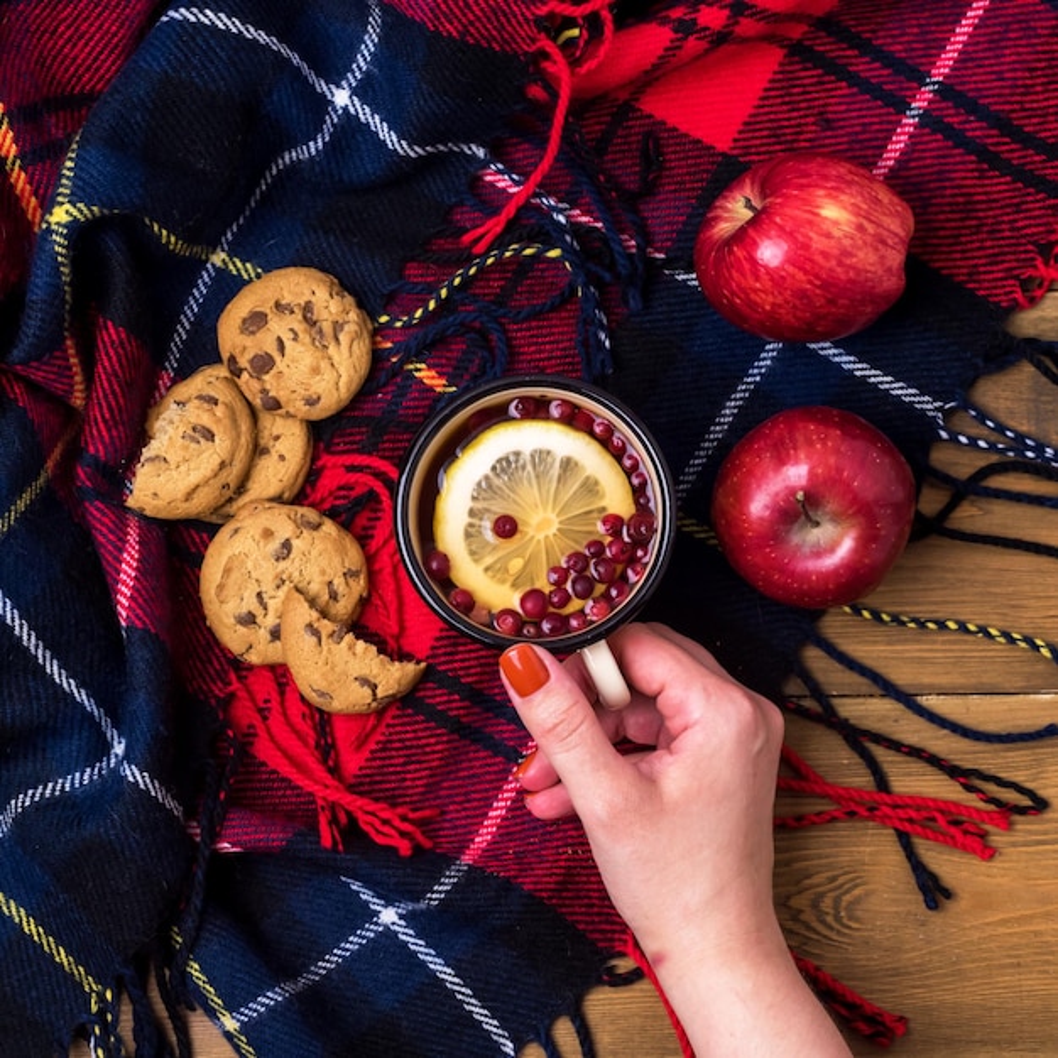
* **the lemon slice near column 529, row 496 distance from lens:** 22.9 inches
* **the red apple near column 803, row 249 span across:** 2.8 inches
* **depth at the red apple near column 803, row 249:** 23.2 inches
* **the mug rim near column 414, row 489 measured width:** 3.4 inches
* **width across the lemon slice near column 529, row 496:** 2.4 inches
